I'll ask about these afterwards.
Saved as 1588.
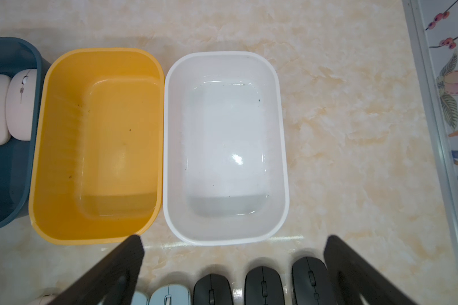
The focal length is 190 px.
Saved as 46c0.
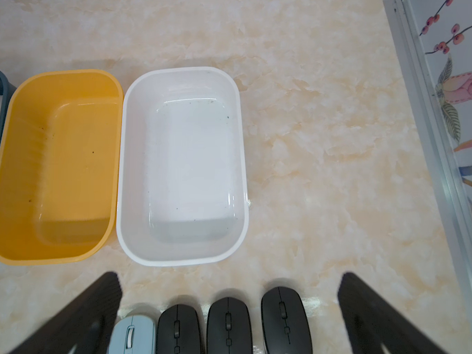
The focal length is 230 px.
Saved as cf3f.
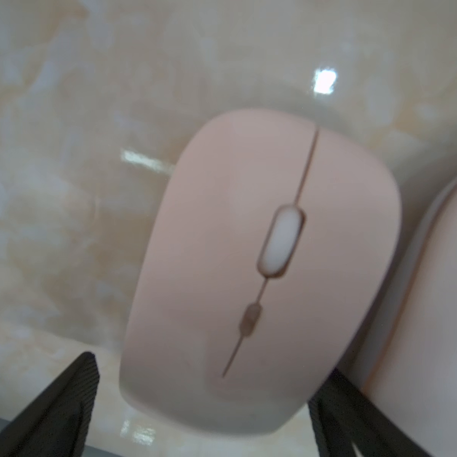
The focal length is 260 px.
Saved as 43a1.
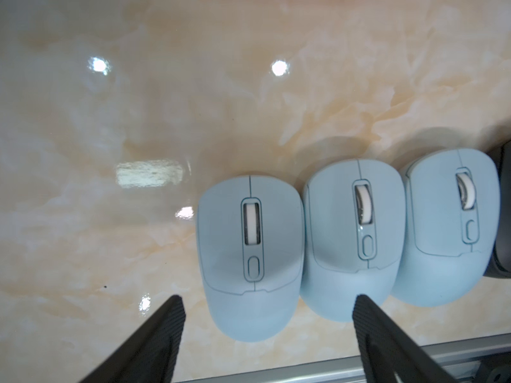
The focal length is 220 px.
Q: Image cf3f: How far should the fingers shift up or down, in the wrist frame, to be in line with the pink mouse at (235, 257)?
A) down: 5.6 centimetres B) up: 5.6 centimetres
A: B
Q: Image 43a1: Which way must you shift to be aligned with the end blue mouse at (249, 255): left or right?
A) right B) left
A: B
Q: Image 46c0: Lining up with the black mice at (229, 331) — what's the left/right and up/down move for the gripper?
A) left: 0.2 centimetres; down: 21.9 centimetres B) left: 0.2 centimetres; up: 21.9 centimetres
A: A
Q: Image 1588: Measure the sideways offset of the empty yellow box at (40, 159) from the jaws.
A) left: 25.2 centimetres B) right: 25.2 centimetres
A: A
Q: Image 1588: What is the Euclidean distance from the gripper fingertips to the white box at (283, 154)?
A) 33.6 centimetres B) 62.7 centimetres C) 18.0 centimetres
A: C
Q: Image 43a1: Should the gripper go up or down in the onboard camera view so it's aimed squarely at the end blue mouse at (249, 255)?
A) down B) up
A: B
